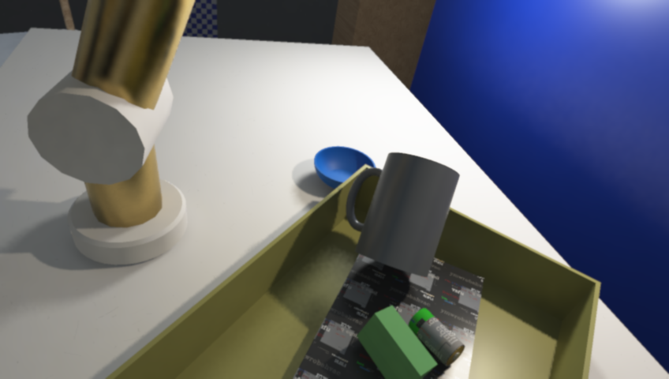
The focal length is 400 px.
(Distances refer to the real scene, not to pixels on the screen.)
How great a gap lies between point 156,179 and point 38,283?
0.155 meters

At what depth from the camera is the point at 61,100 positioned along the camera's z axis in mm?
326

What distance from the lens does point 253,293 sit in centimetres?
41.3

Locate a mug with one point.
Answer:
(404, 212)

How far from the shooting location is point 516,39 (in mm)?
854

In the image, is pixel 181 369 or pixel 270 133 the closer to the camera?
pixel 181 369

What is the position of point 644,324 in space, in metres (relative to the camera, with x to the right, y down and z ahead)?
(0.496, 0.216, 0.639)

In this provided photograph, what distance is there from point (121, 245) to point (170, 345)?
0.151 m

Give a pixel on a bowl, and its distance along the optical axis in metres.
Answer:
(339,163), 0.645 metres

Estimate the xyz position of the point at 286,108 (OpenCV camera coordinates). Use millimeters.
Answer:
(-93, -158, 781)

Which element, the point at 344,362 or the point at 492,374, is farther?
the point at 492,374

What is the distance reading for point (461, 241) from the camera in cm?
50.2

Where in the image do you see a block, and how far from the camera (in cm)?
[395, 347], 34.3 cm

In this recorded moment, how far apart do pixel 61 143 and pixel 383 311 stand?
0.322 m

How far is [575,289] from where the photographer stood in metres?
0.447

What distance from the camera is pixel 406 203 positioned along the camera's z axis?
15.78 inches

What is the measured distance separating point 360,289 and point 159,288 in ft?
0.708

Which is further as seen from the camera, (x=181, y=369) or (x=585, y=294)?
(x=585, y=294)

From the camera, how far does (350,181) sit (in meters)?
0.505

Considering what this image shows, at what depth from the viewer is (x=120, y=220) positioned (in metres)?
0.432

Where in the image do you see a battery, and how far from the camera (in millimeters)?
(436, 336), 375 millimeters
